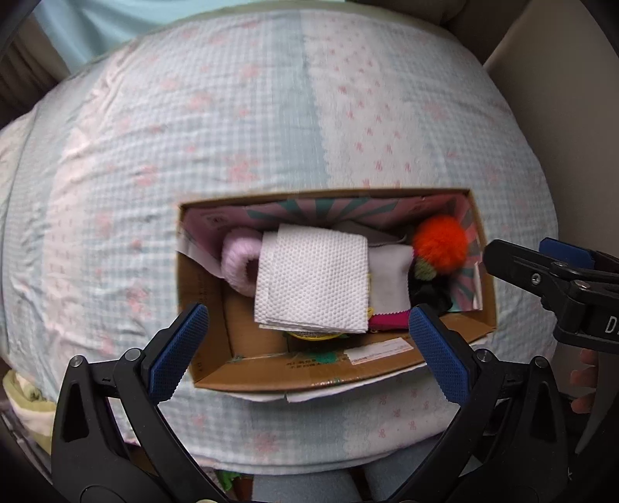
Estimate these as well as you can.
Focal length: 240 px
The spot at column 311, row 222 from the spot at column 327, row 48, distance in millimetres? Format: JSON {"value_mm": 390}
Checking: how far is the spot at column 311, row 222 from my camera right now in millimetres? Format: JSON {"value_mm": 273}
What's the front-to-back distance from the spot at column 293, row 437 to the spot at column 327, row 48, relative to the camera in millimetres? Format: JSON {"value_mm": 140}
